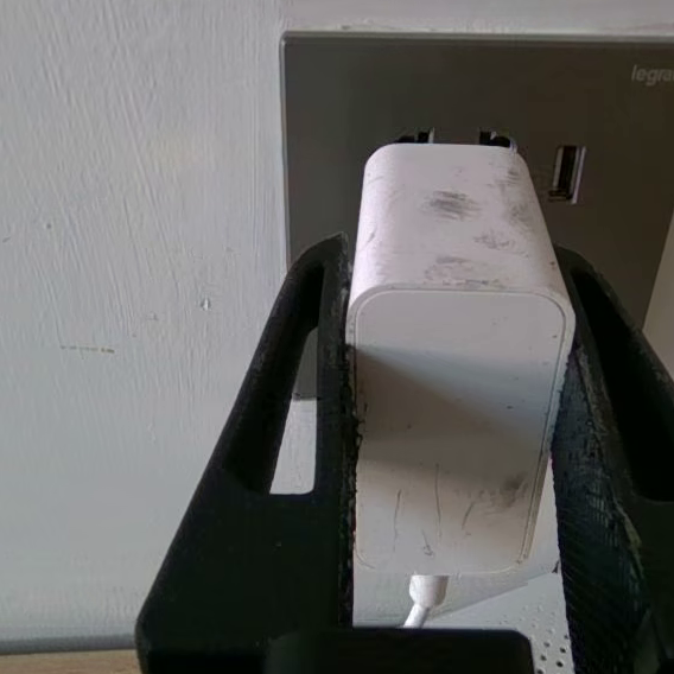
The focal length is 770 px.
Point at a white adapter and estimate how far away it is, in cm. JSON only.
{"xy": [459, 372], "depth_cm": 10.3}
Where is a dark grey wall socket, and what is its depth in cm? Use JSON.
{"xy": [495, 88], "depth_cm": 15.4}
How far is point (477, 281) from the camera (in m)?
0.099
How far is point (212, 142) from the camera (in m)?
0.165
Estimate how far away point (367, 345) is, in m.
0.101
